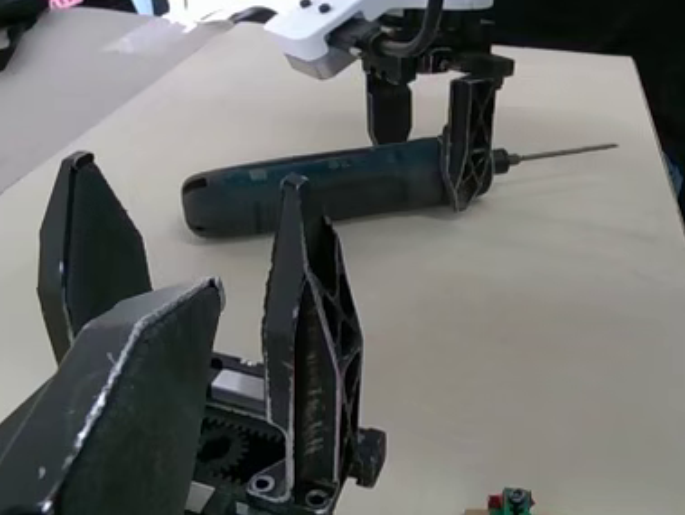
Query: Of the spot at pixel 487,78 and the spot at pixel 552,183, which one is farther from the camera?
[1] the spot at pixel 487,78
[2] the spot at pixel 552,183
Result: [2]
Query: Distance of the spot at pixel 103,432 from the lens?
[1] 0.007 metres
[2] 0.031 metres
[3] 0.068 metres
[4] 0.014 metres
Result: [3]
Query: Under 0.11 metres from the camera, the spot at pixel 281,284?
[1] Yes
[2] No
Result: [2]
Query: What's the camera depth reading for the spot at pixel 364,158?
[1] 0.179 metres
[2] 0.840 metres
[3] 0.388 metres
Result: [3]
